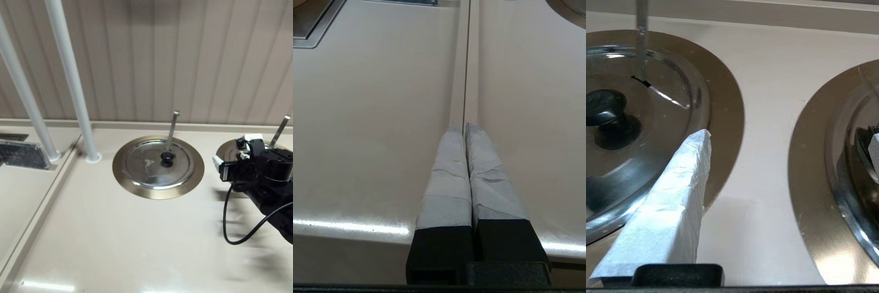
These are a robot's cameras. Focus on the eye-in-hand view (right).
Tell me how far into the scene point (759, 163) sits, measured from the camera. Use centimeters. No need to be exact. 22 centimeters
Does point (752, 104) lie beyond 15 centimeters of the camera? Yes
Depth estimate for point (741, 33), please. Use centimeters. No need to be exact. 33 centimeters
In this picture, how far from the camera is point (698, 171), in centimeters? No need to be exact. 10 centimeters
